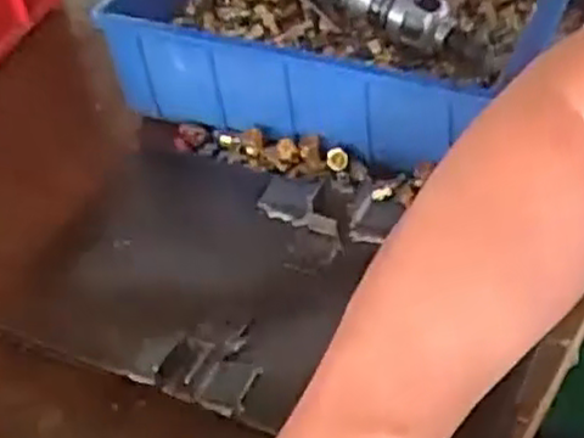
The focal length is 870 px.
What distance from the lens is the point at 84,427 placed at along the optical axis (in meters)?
0.459

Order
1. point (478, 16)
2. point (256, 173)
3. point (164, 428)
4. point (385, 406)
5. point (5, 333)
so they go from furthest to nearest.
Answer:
point (478, 16), point (256, 173), point (5, 333), point (164, 428), point (385, 406)

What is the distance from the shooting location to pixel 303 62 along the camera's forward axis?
21.26 inches

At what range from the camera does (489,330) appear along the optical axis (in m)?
0.377

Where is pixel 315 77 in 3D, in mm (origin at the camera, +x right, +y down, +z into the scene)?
(16, -87, 552)

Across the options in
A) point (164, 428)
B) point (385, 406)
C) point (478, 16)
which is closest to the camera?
point (385, 406)

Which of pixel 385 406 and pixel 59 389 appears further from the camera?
pixel 59 389

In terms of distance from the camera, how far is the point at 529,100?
384 millimetres

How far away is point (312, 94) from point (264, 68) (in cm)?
3.6

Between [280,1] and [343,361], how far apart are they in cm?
37.4

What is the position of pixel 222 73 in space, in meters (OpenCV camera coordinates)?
(-0.043, -0.093, 0.579)

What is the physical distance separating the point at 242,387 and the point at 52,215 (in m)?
0.180

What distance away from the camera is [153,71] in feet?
2.035

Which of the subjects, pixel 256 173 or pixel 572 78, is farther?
pixel 256 173

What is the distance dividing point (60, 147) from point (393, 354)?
1.154ft

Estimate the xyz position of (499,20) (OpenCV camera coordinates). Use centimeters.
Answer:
(14.4, -13.6, 60.2)

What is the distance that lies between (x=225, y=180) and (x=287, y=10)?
0.160 m

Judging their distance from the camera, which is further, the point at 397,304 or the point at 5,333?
the point at 5,333

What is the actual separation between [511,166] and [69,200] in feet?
0.980

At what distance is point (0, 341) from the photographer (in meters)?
0.503

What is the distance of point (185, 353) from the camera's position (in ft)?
1.523

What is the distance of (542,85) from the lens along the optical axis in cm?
38.4

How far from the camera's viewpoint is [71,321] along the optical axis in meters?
0.495
